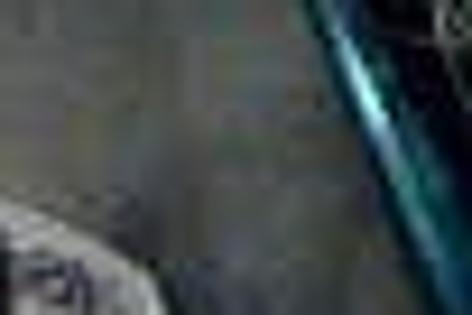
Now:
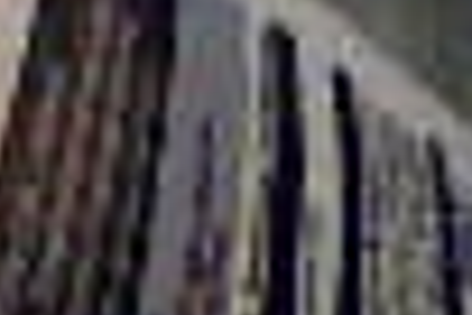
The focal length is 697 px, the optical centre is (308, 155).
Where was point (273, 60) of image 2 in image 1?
out of view
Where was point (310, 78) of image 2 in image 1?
out of view
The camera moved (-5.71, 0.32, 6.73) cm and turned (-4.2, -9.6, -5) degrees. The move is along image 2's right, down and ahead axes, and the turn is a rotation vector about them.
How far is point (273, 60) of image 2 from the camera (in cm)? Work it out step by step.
Same point in image 1: out of view, so can't triangulate
Estimated depth ≈ 6.4 cm
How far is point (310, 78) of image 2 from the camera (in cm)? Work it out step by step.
Same point in image 1: out of view, so can't triangulate
Estimated depth ≈ 6.8 cm
